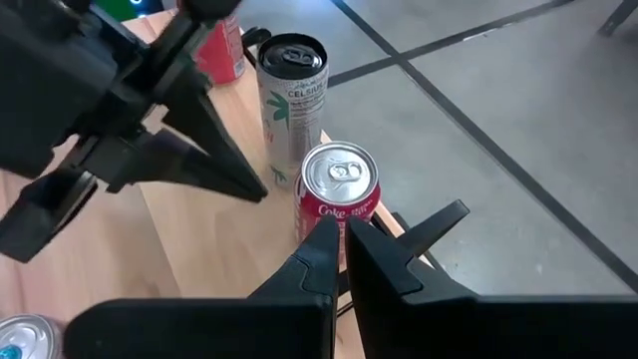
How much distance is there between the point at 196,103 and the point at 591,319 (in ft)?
0.518

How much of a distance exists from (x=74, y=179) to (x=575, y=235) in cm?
163.8

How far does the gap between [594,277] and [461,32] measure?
151.4 centimetres

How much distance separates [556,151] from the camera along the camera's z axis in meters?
1.517

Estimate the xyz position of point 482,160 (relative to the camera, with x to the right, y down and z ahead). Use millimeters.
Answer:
(761, -73, 1475)

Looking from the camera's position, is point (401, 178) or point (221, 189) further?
point (401, 178)

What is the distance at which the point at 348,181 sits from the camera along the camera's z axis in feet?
0.730

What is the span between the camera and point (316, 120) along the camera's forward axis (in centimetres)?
27.6

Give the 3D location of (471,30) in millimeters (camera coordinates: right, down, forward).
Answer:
(971, -915, 2019)

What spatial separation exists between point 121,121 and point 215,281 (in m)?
0.198

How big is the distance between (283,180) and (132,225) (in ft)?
0.621

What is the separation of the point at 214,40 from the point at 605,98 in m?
2.161

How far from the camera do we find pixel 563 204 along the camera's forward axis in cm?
136.2

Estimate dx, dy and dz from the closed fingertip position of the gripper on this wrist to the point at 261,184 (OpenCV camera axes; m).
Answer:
(-0.043, -0.013, 0.083)

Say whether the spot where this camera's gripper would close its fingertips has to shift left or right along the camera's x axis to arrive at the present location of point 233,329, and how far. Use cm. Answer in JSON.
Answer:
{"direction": "left", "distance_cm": 1.9}

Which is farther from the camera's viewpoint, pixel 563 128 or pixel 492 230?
pixel 563 128

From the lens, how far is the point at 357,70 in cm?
177.7

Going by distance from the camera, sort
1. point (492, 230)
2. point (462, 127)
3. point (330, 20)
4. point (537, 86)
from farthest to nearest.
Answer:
1. point (330, 20)
2. point (537, 86)
3. point (462, 127)
4. point (492, 230)

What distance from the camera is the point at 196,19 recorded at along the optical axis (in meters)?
0.151

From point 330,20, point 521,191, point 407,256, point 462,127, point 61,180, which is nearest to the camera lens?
point 407,256

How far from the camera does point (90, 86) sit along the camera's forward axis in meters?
0.096

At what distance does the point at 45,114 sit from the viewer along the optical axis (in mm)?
95

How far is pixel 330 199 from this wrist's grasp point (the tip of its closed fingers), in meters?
0.107

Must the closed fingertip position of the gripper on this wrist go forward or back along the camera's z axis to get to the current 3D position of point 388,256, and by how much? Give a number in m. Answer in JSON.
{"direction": "back", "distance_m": 0.034}

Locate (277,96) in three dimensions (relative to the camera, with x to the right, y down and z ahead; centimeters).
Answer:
(-2.9, -6.0, 24.2)

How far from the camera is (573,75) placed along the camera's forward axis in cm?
181.8
